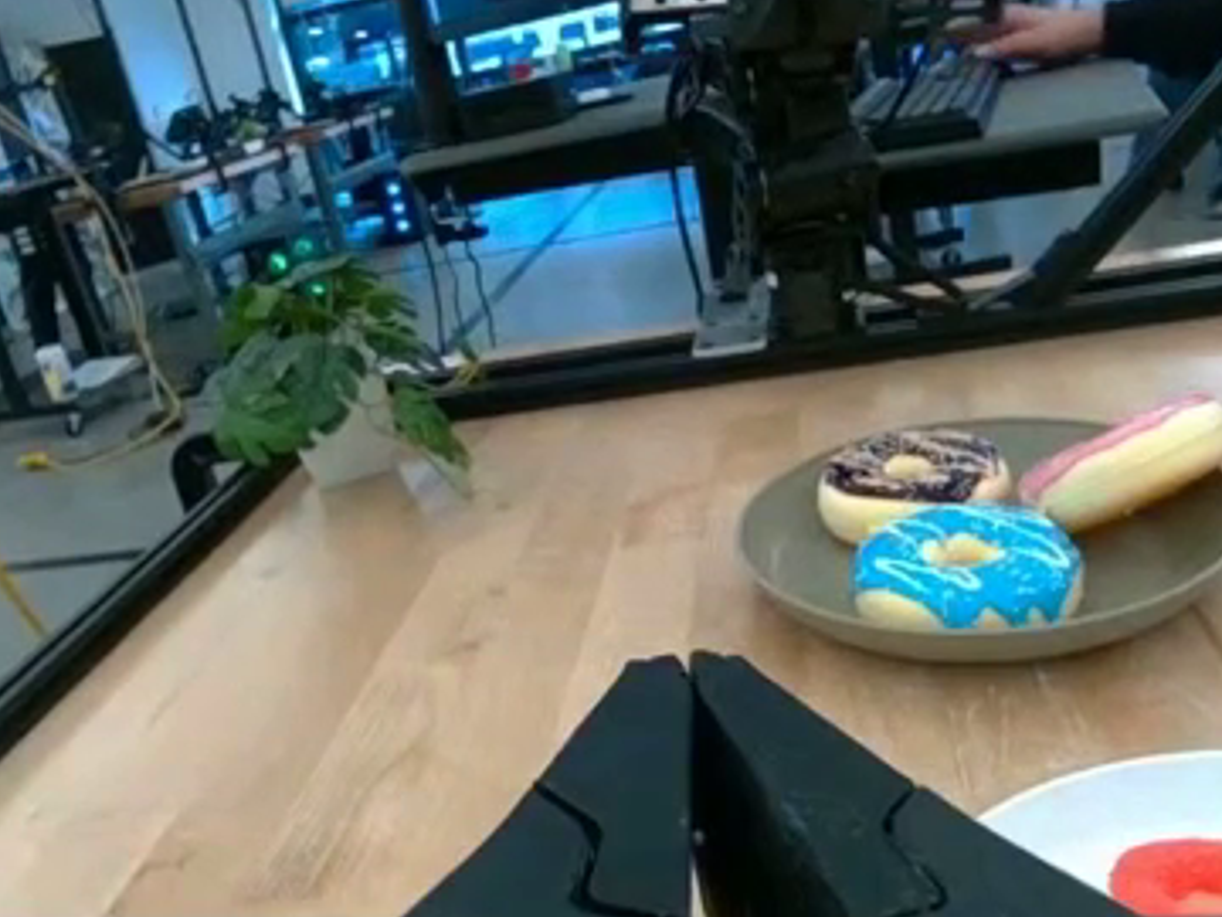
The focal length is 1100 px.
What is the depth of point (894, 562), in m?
0.423
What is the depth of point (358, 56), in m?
4.669
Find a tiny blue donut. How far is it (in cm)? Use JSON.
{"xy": [965, 565], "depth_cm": 41.1}
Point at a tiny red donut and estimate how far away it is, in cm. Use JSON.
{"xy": [1186, 881], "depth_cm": 26.6}
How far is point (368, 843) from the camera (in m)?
0.388
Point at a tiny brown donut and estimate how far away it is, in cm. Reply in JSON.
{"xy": [914, 466], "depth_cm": 49.7}
